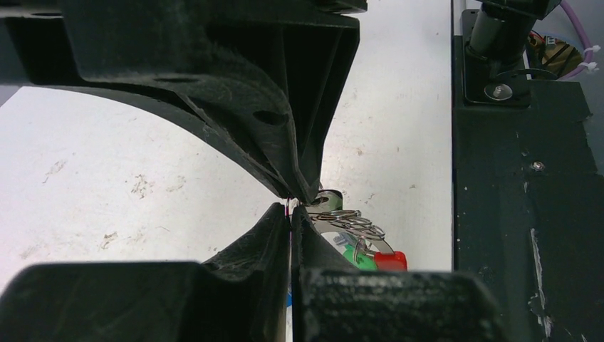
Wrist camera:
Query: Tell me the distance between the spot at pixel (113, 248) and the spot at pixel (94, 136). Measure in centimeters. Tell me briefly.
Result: roughly 19.6cm
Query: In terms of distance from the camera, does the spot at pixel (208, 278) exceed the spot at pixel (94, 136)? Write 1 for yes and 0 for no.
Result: 0
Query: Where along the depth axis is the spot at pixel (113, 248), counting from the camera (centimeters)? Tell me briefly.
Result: It's roughly 33.0cm from the lens.
